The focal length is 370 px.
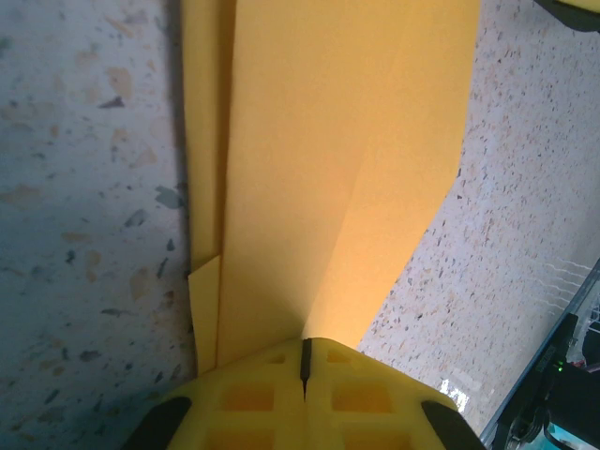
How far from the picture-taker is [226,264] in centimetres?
6.9

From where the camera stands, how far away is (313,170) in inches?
3.08

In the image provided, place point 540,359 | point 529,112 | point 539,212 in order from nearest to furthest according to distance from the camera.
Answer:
point 529,112
point 539,212
point 540,359

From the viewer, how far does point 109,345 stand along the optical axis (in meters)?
0.059

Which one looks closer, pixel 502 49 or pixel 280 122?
pixel 280 122

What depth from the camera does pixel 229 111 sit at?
0.200 feet

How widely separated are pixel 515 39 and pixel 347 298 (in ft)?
0.364

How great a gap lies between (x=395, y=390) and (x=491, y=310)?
0.169 m

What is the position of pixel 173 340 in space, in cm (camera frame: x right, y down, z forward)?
(-2.3, 2.2, 6.8)

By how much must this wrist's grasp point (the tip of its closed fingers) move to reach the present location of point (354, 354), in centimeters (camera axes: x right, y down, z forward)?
(1.1, -0.6, -1.3)

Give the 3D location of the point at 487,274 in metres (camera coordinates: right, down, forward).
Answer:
(0.093, 0.025, 0.181)

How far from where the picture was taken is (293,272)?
83 millimetres

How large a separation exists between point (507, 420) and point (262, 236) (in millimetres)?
353

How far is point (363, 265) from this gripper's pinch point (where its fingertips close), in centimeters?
3.0

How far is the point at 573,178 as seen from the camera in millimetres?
253

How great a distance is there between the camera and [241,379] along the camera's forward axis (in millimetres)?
70

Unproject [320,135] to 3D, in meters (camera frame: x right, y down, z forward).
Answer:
(0.004, -0.019, 0.077)

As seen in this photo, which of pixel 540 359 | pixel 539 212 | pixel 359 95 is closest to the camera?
pixel 359 95

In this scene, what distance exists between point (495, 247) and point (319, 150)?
13.8 centimetres

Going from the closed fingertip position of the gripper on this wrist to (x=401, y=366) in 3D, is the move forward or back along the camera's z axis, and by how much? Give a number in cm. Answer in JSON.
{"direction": "forward", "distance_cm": 4.9}

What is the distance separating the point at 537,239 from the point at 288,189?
0.725 feet

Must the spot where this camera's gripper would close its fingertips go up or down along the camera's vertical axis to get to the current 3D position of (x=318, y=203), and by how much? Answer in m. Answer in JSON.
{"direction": "up", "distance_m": 0.039}

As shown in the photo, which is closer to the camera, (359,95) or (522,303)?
(359,95)

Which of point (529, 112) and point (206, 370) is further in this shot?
point (529, 112)

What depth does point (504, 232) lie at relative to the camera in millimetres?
182

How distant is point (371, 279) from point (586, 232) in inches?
14.13

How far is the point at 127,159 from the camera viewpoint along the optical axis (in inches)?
2.10
